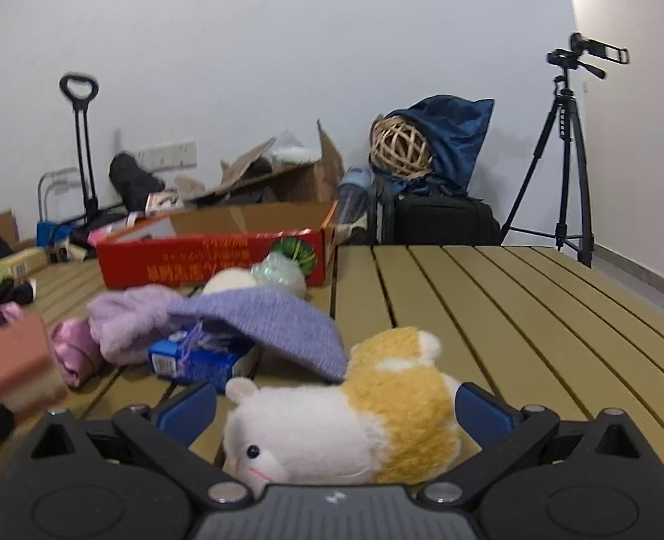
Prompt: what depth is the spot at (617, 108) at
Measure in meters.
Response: 1.703 meters

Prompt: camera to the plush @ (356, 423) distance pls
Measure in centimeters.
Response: 14.5 centimeters

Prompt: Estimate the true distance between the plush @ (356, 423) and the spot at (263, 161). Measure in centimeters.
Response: 82.5 centimeters

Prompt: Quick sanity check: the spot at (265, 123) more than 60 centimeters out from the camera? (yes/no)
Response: Yes

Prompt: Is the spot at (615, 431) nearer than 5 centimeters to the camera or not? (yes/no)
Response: No

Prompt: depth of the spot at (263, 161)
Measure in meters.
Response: 0.877 meters

